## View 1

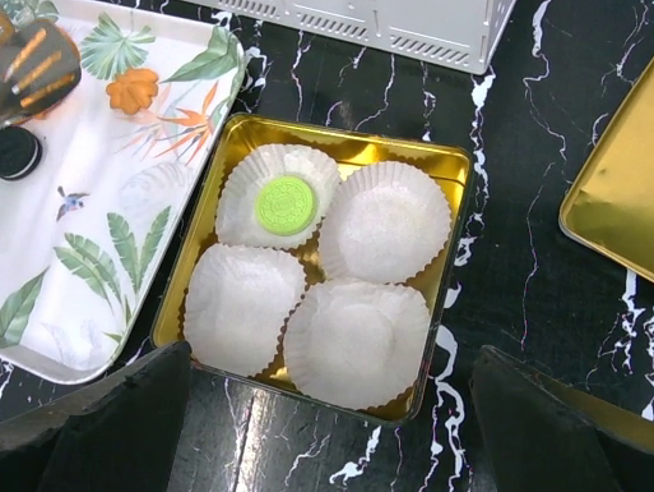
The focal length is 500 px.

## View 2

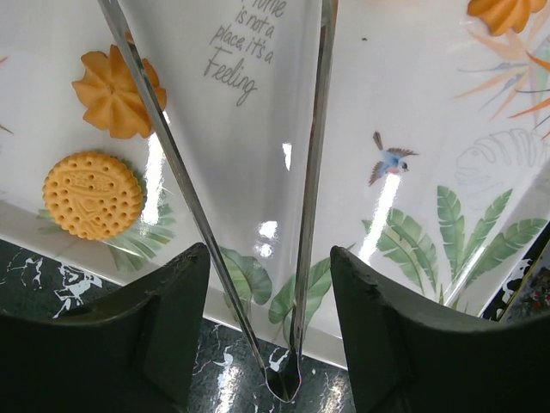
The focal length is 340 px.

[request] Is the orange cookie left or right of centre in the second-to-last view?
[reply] left
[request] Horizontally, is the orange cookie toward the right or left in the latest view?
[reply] left
